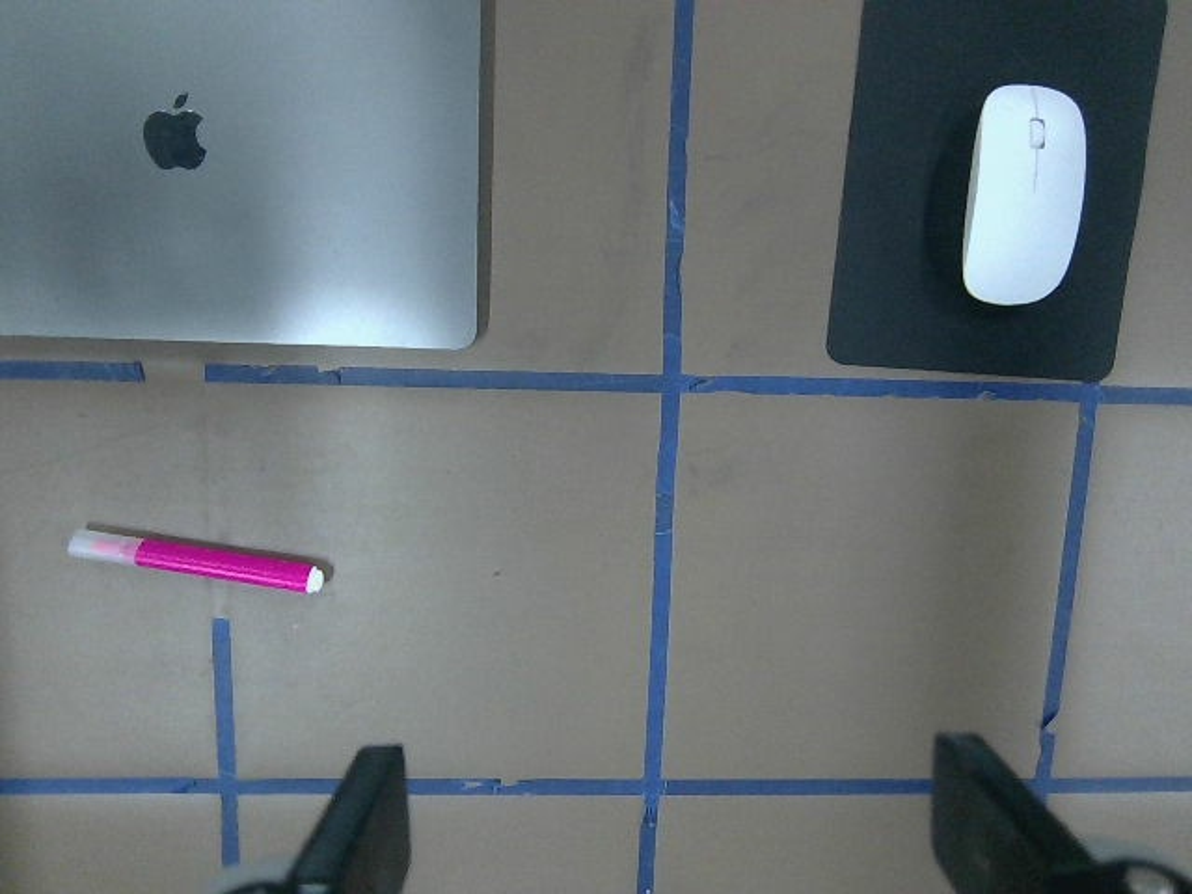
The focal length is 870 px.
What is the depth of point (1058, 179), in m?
0.448
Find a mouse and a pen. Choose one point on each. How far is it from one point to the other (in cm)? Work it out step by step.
Mouse: pixel (1019, 192), depth ~ 44.7 cm
Pen: pixel (196, 557), depth ~ 46.9 cm
Gap across the image ~ 47.6 cm
Depth gap = 46.9 - 44.7 = 2.2 cm
Straight-line distance = sqrt(gap across the image**2 + depth gap**2) = sqrt(47.6**2 + 2.2**2) = 47.7 cm
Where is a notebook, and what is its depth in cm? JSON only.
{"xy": [243, 185], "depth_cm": 43.8}
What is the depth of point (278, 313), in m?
0.449
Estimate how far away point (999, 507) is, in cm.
49.5
